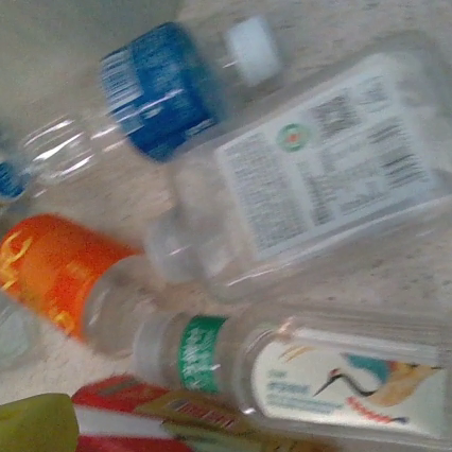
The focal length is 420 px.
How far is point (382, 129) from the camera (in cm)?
17.6
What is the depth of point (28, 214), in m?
0.29
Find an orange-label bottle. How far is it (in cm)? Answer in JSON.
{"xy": [51, 260], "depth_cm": 21.1}
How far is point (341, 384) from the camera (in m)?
0.17
